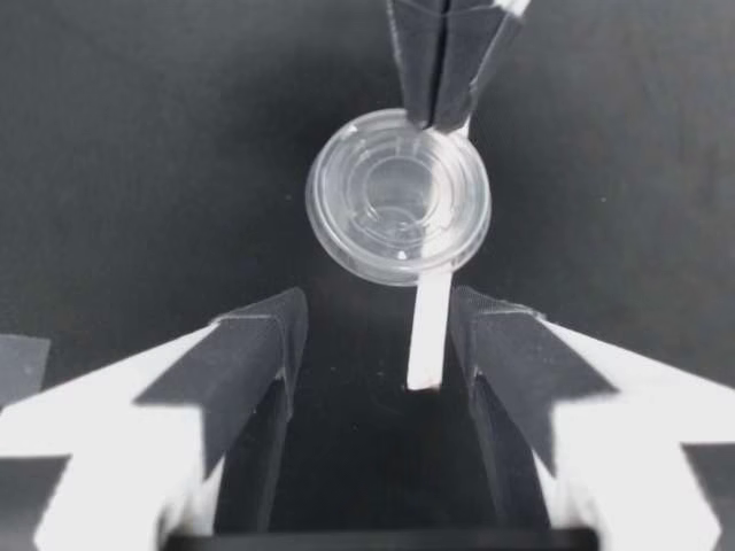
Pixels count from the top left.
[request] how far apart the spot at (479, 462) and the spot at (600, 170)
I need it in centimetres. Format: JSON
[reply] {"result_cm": 9.4}
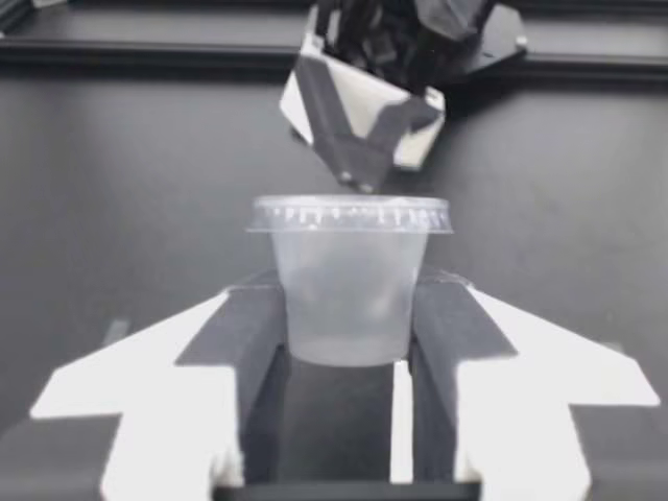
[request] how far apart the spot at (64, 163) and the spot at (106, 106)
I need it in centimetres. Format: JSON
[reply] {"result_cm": 8.8}
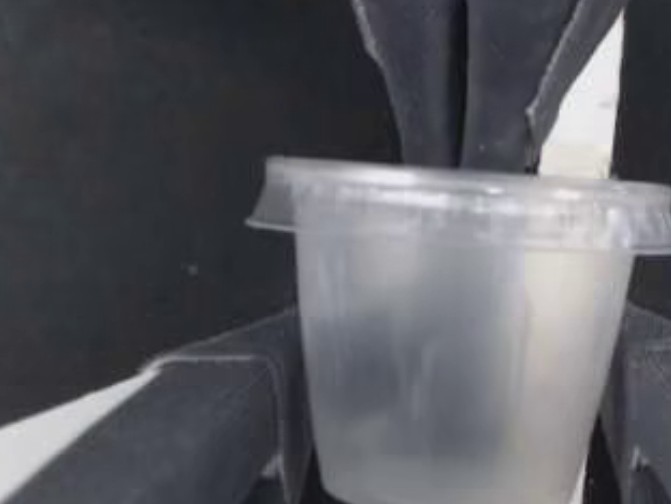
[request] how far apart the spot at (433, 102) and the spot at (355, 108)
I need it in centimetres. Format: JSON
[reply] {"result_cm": 4.6}
